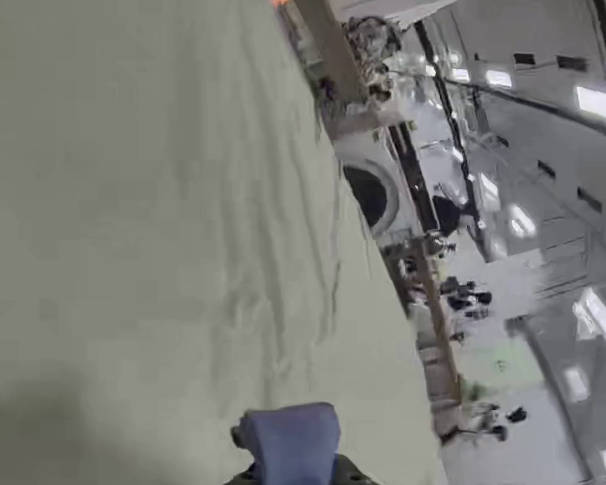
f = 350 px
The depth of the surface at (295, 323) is 0.4m.
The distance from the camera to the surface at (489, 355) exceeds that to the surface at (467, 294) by 0.7m.
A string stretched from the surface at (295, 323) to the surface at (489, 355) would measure 6.0m.
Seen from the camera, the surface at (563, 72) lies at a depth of 5.8m.
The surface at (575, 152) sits 6.6m from the camera.
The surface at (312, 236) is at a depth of 0.5m.
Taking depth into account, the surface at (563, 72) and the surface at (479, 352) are 6.2m apart.
